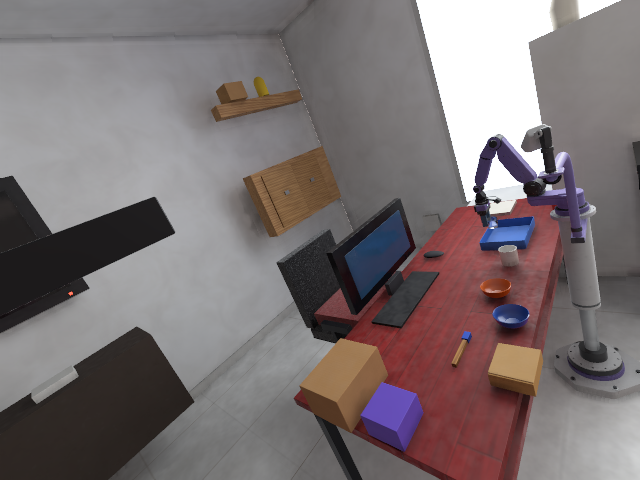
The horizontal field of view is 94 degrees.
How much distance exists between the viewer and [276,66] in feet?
12.50

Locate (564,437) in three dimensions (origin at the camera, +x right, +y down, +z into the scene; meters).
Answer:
(1.186, 0.958, 1.446)

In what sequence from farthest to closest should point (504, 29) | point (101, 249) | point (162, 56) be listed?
point (162, 56) > point (504, 29) > point (101, 249)

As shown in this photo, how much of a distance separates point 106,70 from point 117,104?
28.1 centimetres

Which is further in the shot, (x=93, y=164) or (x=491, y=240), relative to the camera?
(x=93, y=164)

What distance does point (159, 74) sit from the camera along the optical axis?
2824 mm

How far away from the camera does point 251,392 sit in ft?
8.58

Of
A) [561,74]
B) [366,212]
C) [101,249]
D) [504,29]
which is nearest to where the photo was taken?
[101,249]

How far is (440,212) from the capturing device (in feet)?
11.81

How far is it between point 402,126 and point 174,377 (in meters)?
3.30

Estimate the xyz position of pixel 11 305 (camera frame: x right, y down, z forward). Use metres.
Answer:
(-0.223, 0.047, 0.215)

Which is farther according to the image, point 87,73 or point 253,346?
point 253,346

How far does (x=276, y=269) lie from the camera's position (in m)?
3.61

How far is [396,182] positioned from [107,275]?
319.4 centimetres

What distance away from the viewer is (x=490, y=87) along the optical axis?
2728 mm

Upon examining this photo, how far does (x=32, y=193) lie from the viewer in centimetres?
216.6

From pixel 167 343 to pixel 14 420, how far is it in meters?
1.09

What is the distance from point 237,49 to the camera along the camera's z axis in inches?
135.06

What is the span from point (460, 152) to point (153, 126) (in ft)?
9.99

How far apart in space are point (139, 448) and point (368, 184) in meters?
3.53

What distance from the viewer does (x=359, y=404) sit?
1.10 meters

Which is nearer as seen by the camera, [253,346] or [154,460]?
[154,460]

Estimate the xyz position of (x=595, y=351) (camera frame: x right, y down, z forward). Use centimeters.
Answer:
(148.0, 59.9, 160.2)
